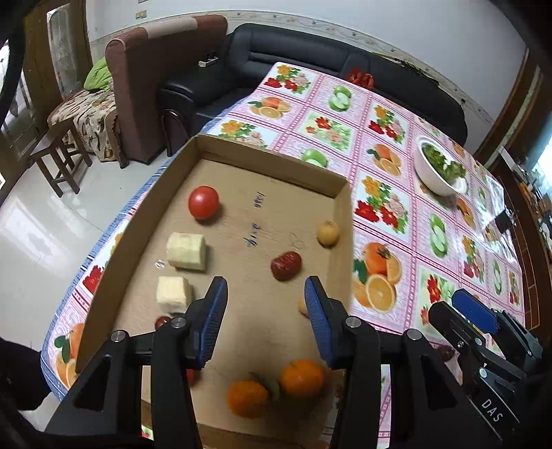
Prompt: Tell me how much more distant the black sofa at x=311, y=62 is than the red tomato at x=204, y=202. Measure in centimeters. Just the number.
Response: 84.8

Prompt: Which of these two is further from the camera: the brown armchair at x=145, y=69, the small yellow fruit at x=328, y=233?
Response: brown armchair

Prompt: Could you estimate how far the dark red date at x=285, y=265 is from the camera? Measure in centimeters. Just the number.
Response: 19.5

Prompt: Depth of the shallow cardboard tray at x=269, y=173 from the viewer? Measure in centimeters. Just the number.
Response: 27.0

